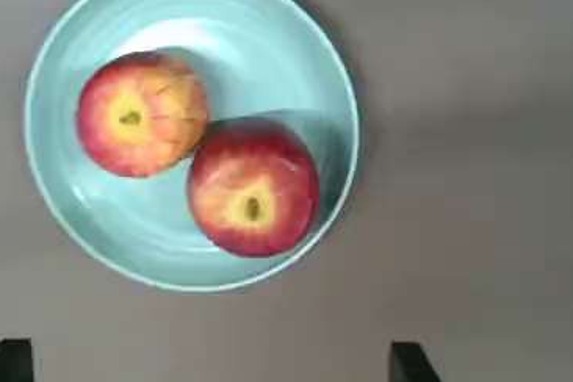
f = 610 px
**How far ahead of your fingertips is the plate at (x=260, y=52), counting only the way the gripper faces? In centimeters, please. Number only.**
21.5

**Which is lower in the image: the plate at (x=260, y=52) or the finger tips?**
the finger tips

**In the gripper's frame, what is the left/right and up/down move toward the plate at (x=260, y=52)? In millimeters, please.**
13 right / 84 up

